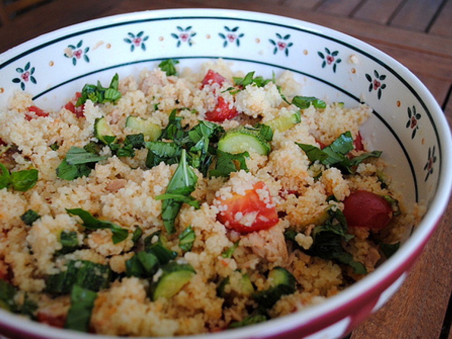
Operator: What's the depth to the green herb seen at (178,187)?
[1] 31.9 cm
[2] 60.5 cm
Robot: 1
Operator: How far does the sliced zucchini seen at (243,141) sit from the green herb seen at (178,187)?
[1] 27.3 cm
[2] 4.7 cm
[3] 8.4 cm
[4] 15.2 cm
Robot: 2
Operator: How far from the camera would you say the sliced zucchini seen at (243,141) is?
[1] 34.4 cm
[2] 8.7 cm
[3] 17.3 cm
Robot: 1
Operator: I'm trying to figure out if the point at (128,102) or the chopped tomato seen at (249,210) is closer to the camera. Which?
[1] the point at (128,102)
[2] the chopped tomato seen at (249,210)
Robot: 2
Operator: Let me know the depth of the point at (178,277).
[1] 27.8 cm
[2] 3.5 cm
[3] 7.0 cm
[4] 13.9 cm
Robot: 1
